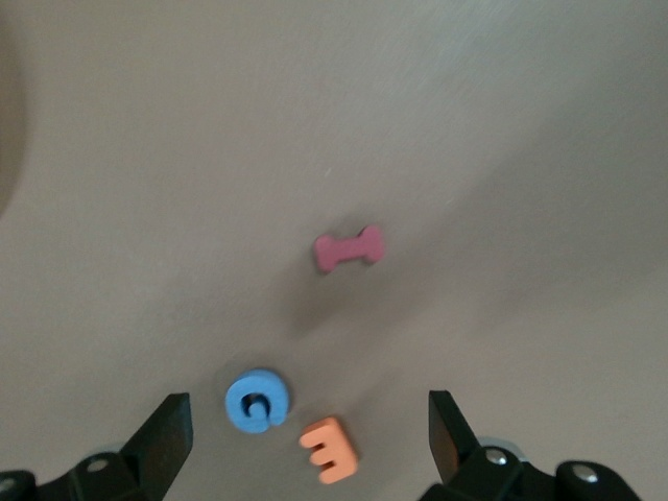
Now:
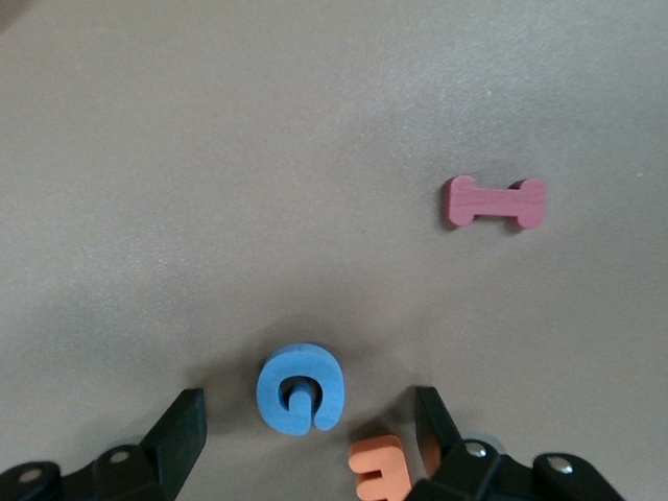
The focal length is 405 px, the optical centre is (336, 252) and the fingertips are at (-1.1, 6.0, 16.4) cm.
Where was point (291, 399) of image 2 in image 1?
[250, 410]
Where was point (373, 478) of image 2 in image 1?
[320, 449]
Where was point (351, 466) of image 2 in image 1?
[302, 442]
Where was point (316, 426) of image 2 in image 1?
[272, 423]
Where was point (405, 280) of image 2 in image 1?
[306, 313]
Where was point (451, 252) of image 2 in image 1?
[331, 287]
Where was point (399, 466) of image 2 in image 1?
[336, 437]
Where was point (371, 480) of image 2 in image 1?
[319, 450]
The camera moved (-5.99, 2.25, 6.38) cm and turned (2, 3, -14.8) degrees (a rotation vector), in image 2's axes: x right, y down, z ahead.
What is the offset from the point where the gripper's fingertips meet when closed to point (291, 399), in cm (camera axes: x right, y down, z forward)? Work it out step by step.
Match in image 1: (250, 410)
Lens distortion: small
Without the rotation = (250, 410) rotated by (-2, -3, 14.8) degrees = (186, 398)
Parallax in x = 186 - 291 = -105 px
Pixels from centre = 186 - 336 = -150 px
Depth = (focal length × move right - pixels from centre × move ahead) / parallax = (405 × (-5.99) - (-150) × 6.38) / (-105) = (-2425.95 - (-957)) / (-105) = -1468.95 / (-105) = 14.0 cm
Right of the camera = (x - centre x) × depth / focal length = (291 - 336) × 14.0 / 405 = -1.6 cm
Down from the camera = (y - centre y) × depth / focal length = (399 - 252) × 14.0 / 405 = 5.1 cm
Offset = (right, down, depth) - fingertips = (-1.6, 5.1, 14.0) - (-1.1, 6.0, 16.4) = (-0.5, -0.9, -2.4) cm
Is that point where the fingertips would close? maybe
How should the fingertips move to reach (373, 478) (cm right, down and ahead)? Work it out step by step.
Match in image 1: (320, 449)
Lens distortion: small
Without the rotation = (320, 449) rotated by (-2, -3, 14.8) degrees = (246, 454)
Parallax in x = 246 - 373 = -127 px
Pixels from centre = 246 - 336 = -90 px
Depth = (focal length × move right - pixels from centre × move ahead) / parallax = (405 × (-5.99) - (-90) × 6.38) / (-127) = (-2425.95 - (-574.2)) / (-127) = -1851.75 / (-127) = 14.6 cm
Right of the camera = (x - centre x) × depth / focal length = (373 - 336) × 14.6 / 405 = 1.3 cm
Down from the camera = (y - centre y) × depth / focal length = (478 - 252) × 14.6 / 405 = 8.1 cm
Offset = (right, down, depth) - fingertips = (1.3, 8.1, 14.6) - (-1.1, 6.0, 16.4) = (2.4, 2.1, -1.8) cm
Is that point where the fingertips would close? no
